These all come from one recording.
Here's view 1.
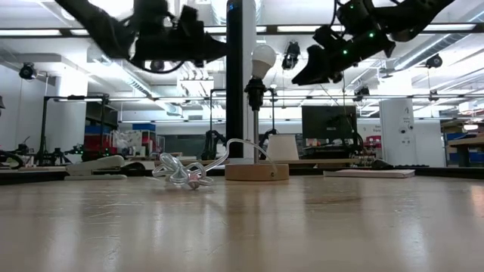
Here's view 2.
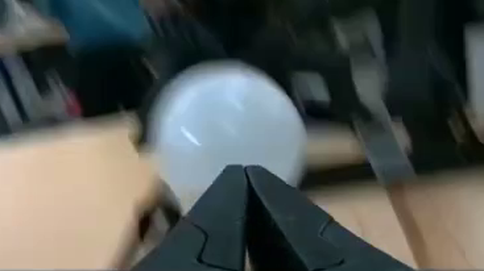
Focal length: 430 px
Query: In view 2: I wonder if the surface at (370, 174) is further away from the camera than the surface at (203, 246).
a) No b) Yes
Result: b) Yes
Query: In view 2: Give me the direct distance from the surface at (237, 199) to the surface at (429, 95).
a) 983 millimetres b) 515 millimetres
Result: b) 515 millimetres
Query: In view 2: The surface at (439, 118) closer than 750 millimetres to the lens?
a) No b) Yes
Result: b) Yes
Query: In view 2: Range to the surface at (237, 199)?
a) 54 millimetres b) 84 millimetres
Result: b) 84 millimetres
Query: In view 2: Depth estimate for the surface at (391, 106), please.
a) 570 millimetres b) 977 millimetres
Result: a) 570 millimetres
